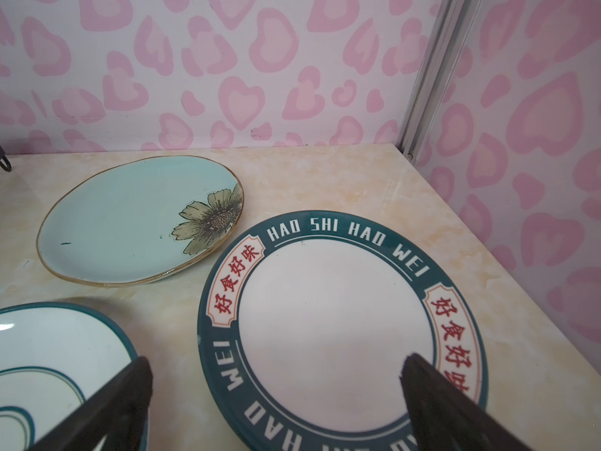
Query: State the lateral offset of the navy lettered plate at (x=326, y=313) with respect to the gripper tips.
Result: Right 4.3 cm
Query: Quick check: fingertips to the navy lettered plate at (x=326, y=313), along the approach axis, how far?
Result: Approx. 9.9 cm
